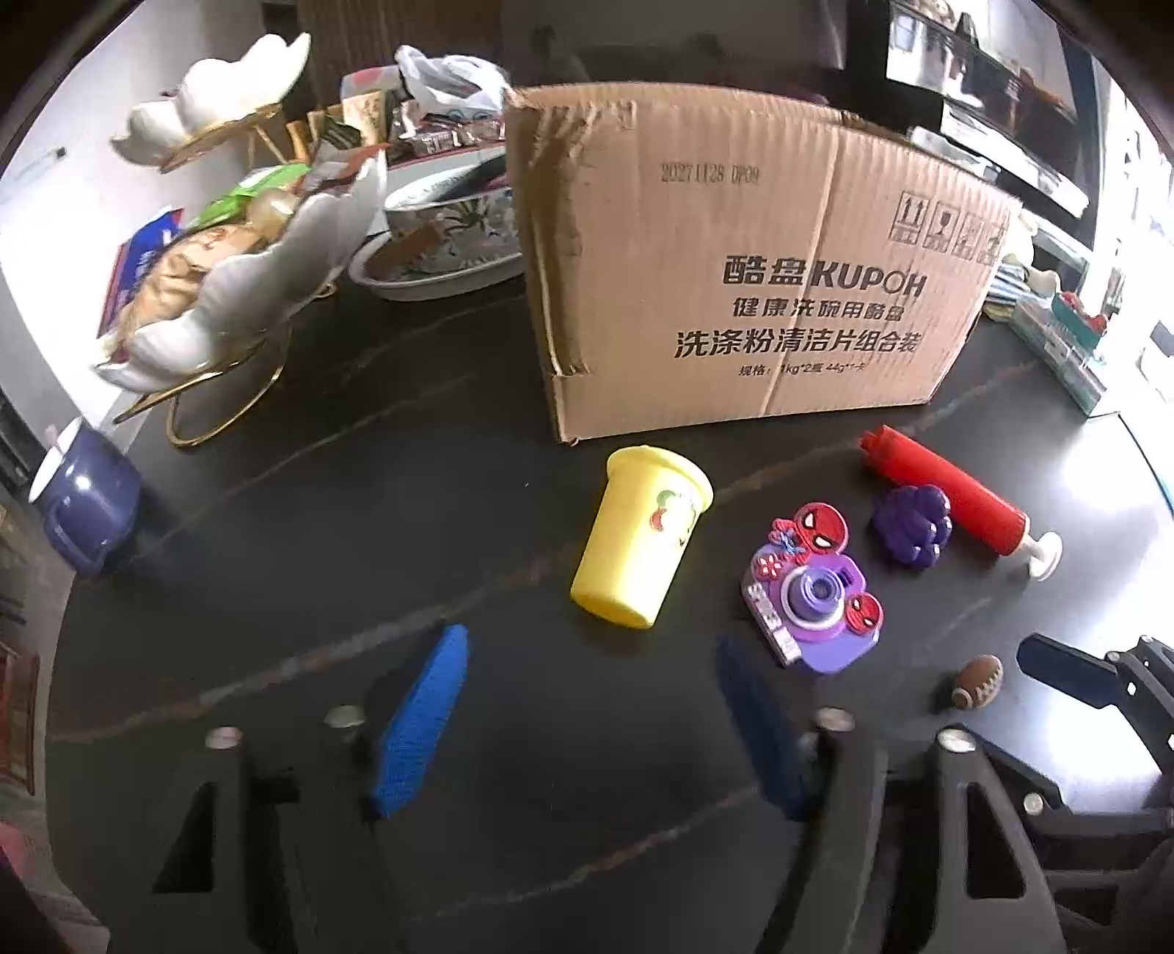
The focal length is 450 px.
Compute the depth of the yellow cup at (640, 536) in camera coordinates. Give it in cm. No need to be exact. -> 15
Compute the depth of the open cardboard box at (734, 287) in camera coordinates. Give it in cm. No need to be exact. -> 15
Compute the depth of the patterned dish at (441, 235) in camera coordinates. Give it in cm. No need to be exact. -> 28
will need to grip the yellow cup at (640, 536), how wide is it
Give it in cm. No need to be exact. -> 3
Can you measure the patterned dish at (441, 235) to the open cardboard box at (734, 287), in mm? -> 248
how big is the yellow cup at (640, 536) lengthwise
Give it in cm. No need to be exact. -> 6
